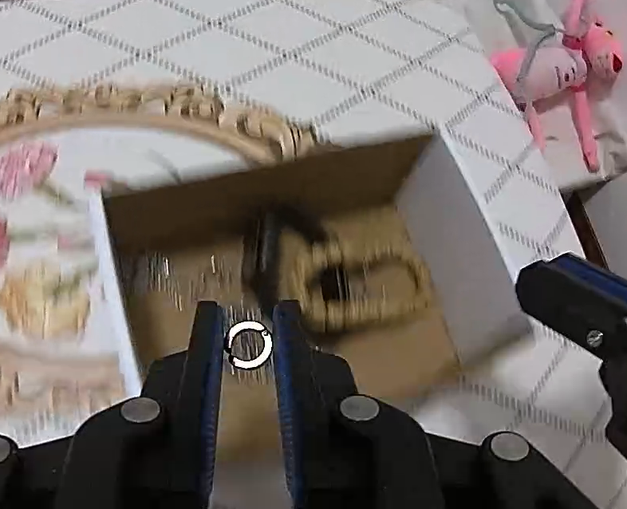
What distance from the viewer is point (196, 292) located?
25.0cm

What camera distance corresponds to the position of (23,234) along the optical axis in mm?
236

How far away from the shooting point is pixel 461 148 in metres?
0.342

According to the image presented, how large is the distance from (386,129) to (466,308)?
14.0 centimetres

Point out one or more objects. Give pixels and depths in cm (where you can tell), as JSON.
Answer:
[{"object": "table", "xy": [159, 26], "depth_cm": 31.7}, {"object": "small open ring", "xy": [248, 348]}, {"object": "open cardboard box", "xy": [466, 234], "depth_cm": 24.7}]

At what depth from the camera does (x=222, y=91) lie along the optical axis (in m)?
0.308

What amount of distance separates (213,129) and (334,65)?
0.112 meters

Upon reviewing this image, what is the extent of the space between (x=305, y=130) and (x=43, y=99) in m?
0.176

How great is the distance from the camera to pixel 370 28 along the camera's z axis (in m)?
0.371

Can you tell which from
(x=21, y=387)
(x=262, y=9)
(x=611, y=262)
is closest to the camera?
(x=21, y=387)

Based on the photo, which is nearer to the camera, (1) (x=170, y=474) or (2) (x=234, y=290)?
(1) (x=170, y=474)

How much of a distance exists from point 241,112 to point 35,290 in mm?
170

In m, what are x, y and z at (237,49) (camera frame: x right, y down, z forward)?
(-0.053, -0.147, 0.325)

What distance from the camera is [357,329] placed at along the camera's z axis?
0.266 m

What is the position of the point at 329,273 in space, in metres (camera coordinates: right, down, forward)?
(0.009, 0.010, 0.253)

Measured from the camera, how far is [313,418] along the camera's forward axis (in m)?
0.080

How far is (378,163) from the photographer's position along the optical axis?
0.840 feet
